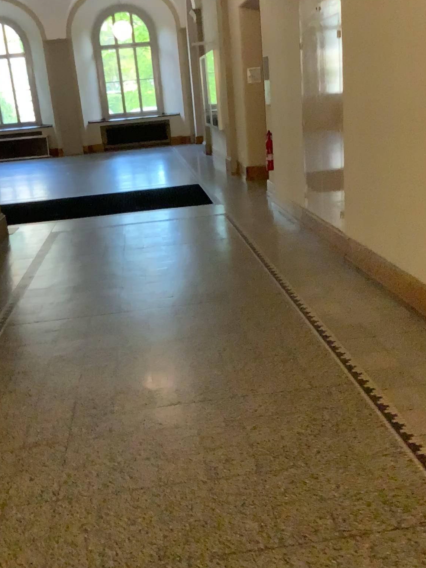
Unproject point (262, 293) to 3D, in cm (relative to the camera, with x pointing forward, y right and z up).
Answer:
(434, 36, -7)

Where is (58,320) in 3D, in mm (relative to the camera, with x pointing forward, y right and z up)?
(4133, -1078, -259)

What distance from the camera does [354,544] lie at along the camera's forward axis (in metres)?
2.01

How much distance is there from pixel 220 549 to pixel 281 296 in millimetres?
2413

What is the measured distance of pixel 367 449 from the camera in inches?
98.0

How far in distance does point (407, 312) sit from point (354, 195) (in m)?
1.23

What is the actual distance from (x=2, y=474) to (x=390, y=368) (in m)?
1.92

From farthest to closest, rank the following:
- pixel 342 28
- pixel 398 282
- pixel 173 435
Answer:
pixel 342 28
pixel 398 282
pixel 173 435

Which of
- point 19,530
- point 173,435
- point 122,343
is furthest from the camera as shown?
point 122,343

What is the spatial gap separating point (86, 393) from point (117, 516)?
39.3 inches

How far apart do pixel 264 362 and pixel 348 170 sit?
6.84ft

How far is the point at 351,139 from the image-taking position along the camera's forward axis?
15.1ft

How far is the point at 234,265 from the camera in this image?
197 inches

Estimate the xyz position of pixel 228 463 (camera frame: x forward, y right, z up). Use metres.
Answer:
(2.47, 0.06, -0.73)

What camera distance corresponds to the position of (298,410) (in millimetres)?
2811

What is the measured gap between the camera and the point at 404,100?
142 inches

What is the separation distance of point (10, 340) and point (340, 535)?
2553 millimetres

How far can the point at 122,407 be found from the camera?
2960 millimetres

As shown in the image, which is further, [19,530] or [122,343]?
[122,343]

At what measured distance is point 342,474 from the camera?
235 cm

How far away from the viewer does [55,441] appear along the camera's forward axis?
2706 millimetres

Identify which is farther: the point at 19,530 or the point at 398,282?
the point at 398,282
